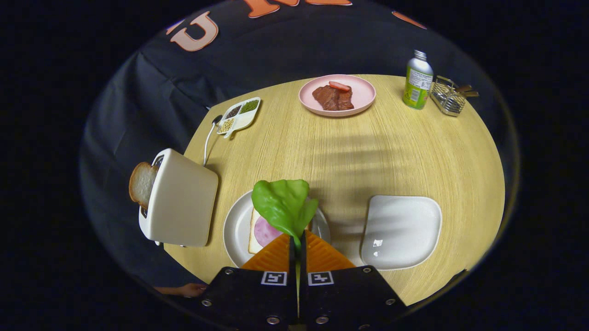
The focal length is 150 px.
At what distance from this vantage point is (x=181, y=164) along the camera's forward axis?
0.782 ft

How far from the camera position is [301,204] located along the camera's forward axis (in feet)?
0.49

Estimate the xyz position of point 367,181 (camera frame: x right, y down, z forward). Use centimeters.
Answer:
(11.9, 2.0, 24.3)

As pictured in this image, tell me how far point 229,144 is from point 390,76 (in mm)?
597

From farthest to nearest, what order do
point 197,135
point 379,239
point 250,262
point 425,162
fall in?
1. point 197,135
2. point 425,162
3. point 379,239
4. point 250,262

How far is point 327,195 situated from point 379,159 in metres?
0.12

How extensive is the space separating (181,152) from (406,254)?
1.19 meters

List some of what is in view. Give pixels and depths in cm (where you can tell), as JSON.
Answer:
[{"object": "round white plate", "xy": [234, 228], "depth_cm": 26.8}, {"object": "wooden table", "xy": [367, 151], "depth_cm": 26.5}, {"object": "leafy greens", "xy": [283, 203], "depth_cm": 14.4}, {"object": "wire basket", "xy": [448, 97]}, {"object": "bare square white tray", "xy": [401, 230], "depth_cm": 18.0}, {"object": "green bottle", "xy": [418, 80]}]

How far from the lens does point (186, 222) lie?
0.23m

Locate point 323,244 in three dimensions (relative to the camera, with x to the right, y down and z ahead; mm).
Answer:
(20, 70, 111)

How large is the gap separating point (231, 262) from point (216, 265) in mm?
62

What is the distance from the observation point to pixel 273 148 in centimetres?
34.6

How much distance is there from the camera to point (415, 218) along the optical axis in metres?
0.18

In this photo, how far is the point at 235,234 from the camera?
0.864ft

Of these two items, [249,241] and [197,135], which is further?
[197,135]

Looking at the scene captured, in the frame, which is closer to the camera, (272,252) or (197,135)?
(272,252)

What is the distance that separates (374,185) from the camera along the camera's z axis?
23.6 centimetres

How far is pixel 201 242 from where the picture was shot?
262mm
